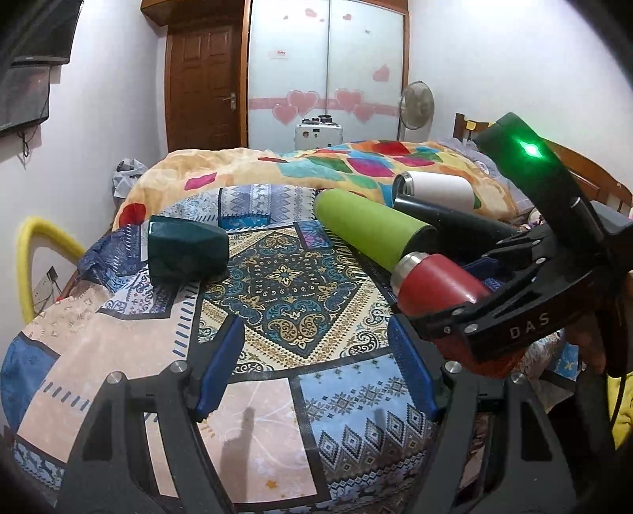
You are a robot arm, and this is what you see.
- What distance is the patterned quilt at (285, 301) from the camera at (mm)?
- About 219 millimetres.
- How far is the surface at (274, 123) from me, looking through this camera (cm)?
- About 184.1 centimetres.
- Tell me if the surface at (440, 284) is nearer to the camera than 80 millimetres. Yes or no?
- No.
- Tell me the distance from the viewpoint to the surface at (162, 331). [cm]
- About 17.5 centimetres.
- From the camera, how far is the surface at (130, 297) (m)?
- About 0.200 metres.
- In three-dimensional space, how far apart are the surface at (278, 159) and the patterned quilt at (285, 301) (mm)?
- About 607 millimetres.
